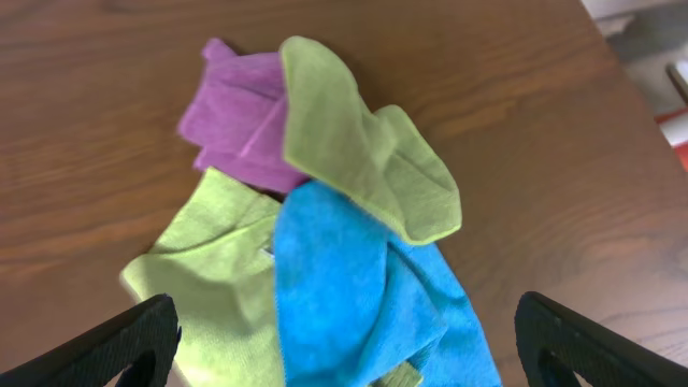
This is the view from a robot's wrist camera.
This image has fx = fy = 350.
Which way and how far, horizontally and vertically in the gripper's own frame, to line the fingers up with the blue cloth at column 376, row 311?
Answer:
right 2.6 cm; down 12.1 cm
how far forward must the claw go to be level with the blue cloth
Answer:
~13.1 cm
